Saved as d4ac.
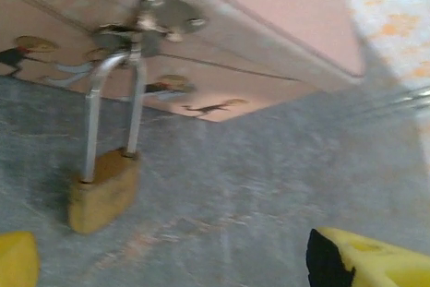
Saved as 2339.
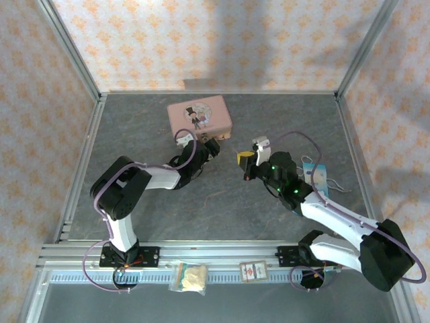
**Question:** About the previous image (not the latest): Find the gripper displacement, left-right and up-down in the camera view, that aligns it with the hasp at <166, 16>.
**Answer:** Left: 2 millimeters; up: 53 millimeters.

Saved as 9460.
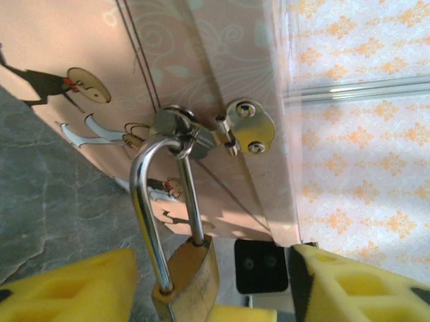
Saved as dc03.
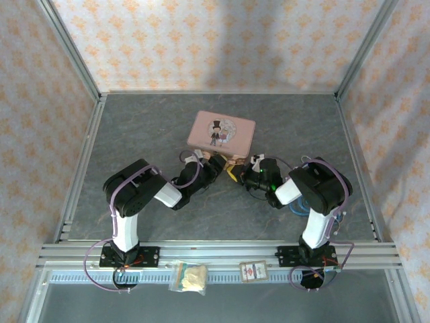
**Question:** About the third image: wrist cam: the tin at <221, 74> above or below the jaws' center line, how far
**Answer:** Up: 63 millimeters.

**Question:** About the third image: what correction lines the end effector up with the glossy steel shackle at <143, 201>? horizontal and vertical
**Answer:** Left: 19 millimeters; up: 32 millimeters.

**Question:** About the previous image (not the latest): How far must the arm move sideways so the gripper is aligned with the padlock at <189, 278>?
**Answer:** Left: 8 millimeters.

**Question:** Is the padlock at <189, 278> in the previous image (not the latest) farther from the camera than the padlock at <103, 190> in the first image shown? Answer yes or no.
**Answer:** No.

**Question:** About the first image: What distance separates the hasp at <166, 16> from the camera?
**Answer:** 98 millimeters.

